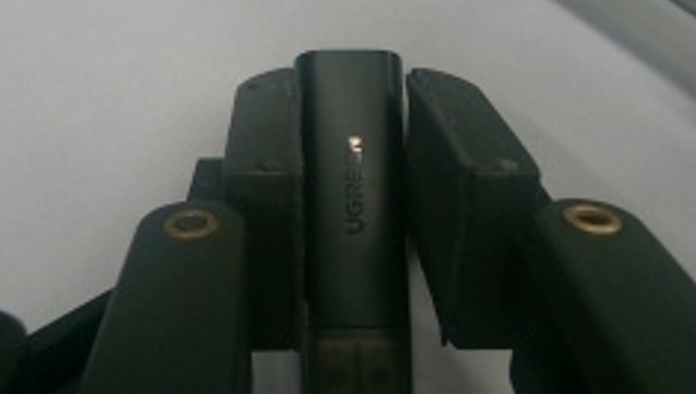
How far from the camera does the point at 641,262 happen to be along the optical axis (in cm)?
6.6

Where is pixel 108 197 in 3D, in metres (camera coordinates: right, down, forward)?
(-0.041, 0.000, 0.109)

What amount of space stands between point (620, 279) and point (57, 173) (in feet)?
0.30

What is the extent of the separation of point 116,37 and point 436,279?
0.08 meters

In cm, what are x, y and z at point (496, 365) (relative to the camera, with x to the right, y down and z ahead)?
(2.2, 2.5, 10.1)

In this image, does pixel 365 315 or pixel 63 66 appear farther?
pixel 63 66

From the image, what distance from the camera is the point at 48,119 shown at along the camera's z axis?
0.11 m

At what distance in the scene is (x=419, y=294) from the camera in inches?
3.73

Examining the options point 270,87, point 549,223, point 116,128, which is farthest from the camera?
point 116,128

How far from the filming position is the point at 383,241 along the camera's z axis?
3.64 inches

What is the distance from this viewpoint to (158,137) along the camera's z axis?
11.3 cm

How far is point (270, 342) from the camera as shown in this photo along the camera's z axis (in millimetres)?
82

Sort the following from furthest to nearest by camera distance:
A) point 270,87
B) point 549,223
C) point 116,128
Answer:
point 116,128, point 270,87, point 549,223

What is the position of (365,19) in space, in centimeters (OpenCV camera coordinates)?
(0.3, -3.4, 12.0)

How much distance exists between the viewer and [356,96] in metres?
0.10

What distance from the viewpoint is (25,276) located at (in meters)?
0.10

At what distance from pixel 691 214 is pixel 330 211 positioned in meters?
0.06

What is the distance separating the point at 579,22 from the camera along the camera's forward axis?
0.12 m

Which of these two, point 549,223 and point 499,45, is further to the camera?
point 499,45

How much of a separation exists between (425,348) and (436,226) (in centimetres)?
2.2

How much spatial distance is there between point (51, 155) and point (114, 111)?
0.044 ft
